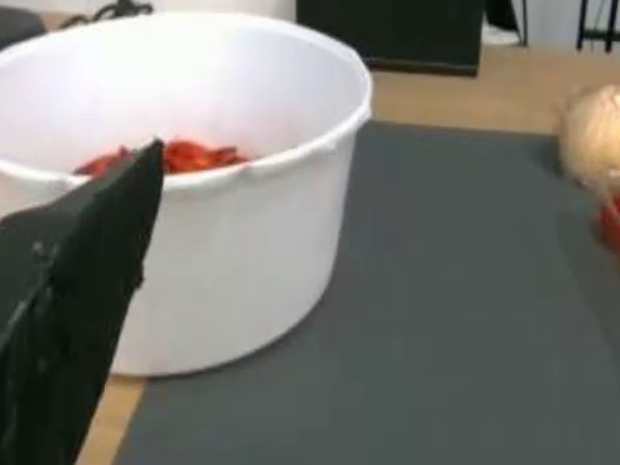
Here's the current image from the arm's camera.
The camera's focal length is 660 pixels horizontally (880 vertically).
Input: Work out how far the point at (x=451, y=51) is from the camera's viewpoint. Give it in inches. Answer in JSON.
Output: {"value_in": 27.0}
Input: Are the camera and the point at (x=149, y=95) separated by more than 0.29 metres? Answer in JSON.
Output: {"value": true}
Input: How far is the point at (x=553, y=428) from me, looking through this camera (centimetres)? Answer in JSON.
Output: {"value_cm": 31.2}
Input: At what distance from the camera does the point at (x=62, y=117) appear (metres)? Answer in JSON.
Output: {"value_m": 0.439}
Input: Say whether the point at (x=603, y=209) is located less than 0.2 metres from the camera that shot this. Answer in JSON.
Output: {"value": false}
